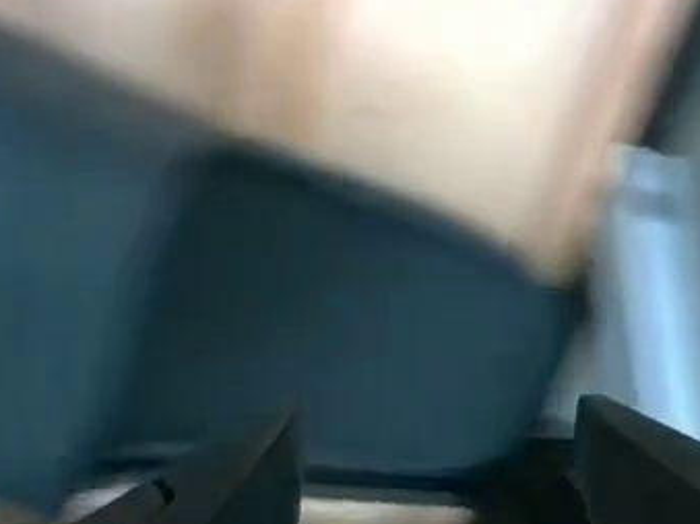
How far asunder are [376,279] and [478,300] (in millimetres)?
36

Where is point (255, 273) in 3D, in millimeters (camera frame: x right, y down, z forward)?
(-27, 3, 191)

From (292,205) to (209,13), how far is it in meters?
0.053

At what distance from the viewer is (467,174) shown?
0.703 feet

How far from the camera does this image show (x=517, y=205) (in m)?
0.225

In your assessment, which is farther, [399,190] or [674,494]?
[399,190]

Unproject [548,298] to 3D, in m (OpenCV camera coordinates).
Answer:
(0.068, 0.012, 0.226)

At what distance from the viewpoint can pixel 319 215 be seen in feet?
0.628

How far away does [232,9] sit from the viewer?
17.6cm

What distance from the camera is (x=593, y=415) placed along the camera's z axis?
3.78 inches

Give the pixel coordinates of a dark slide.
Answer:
[129,320]

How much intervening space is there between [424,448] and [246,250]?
98 mm

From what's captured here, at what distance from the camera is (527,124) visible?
0.702 ft

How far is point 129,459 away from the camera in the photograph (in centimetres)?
19.8

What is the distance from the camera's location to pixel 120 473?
0.649 feet

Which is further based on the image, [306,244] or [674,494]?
[306,244]

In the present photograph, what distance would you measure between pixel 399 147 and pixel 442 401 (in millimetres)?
86
